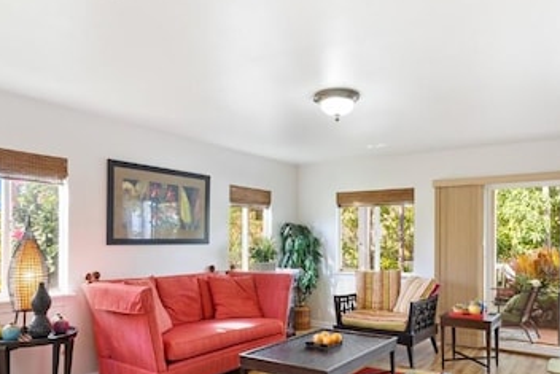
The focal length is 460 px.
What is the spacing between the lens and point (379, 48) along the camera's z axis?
2761 millimetres

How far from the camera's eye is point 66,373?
328 cm

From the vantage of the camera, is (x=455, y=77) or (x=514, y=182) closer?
(x=455, y=77)

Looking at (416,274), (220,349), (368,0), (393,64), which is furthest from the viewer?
(416,274)

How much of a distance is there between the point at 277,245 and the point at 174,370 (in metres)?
3.16

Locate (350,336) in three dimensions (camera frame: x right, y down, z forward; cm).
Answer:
(65, 136, 398)

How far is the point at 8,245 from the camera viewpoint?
3734mm

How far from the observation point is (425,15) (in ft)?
7.72

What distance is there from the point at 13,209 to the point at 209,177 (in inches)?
84.1

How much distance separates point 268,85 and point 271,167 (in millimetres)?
3121

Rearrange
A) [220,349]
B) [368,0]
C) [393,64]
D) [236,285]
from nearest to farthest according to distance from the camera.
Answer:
[368,0], [393,64], [220,349], [236,285]

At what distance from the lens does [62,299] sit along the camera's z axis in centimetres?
386

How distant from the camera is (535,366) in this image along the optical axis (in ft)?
14.3

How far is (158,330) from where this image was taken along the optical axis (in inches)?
136

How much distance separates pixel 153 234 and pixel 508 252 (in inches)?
159

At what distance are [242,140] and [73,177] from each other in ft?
6.15

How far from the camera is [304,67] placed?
3071mm

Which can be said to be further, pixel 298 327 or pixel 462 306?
pixel 298 327

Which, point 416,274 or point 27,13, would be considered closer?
point 27,13

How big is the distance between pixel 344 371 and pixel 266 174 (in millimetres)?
3683

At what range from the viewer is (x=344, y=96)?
135 inches

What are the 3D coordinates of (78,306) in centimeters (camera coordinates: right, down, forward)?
(-175, 105, 397)

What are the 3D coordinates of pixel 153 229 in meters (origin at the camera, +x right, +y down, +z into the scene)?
(-1.29, 0.46, 4.73)
